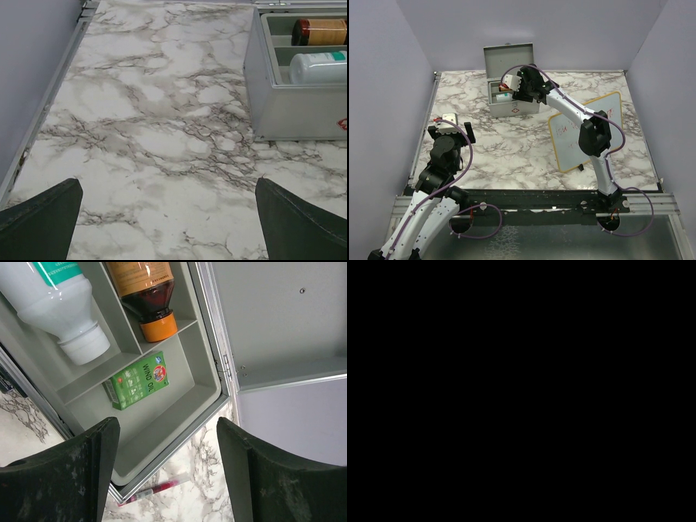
The Euclidean distance from the brown bottle @ [326, 32] to the metal rail @ [41, 111] measures 17.9 in.
The kit @ [303, 111] sits 15.1 in from the camera.
With the white bottle @ [331, 68] set to zero depth, the point at [258, 167] sits at 2.4 in.
Out of the metal rail @ [41, 111] and the point at [187, 198], closest to the camera is the point at [187, 198].
The point at [258, 167] and the white bottle @ [331, 68] are 6.2 in apart.
In the depth comparison of the brown bottle @ [326, 32] and the point at [168, 118], the closer one is the brown bottle @ [326, 32].
In this image, the depth of the point at [137, 209] is roughly 15.7 in.
